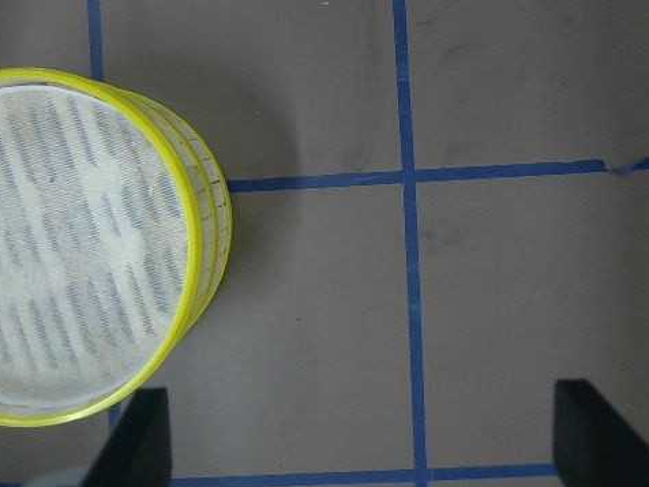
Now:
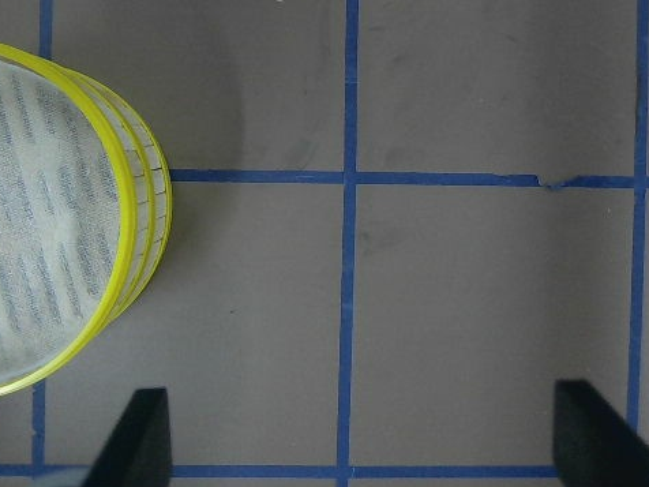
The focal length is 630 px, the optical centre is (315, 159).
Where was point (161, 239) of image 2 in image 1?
[224, 251]
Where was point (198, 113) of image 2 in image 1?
[251, 123]
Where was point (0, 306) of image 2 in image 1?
[75, 329]
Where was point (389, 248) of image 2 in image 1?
[454, 246]
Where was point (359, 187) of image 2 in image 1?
[418, 186]
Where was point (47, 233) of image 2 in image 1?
[114, 255]
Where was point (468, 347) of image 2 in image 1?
[543, 342]
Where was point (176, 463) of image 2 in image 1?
[254, 473]
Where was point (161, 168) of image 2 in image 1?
[219, 180]
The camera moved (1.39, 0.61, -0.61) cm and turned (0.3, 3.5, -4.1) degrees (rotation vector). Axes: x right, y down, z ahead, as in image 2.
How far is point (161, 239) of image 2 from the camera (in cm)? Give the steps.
In image 1: (224, 251)
Lens distortion: small
Without the rotation = (224, 251) rotated by (-0.3, -3.5, 4.1) degrees = (178, 247)
Shift in x = 178 - 161 = 17 px
Pixels from centre = 178 - 315 = -137 px
Depth = (focal length * move right - pixels from centre * move ahead) / shift = (630 * 1.39 - (-137) * (-0.61)) / 17 = (875.7 - 83.57) / 17 = 792.13 / 17 = 46.6 cm
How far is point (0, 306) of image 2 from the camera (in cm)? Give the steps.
In image 1: (75, 329)
Lens distortion: small
Without the rotation = (75, 329) rotated by (-0.3, -3.5, 4.1) degrees = (17, 318)
Shift in x = 17 - 0 = 17 px
Pixels from centre = 17 - 315 = -298 px
Depth = (focal length * move right - pixels from centre * move ahead) / shift = (630 * 1.39 - (-298) * (-0.61)) / 17 = (875.7 - 181.78) / 17 = 693.92 / 17 = 40.8 cm
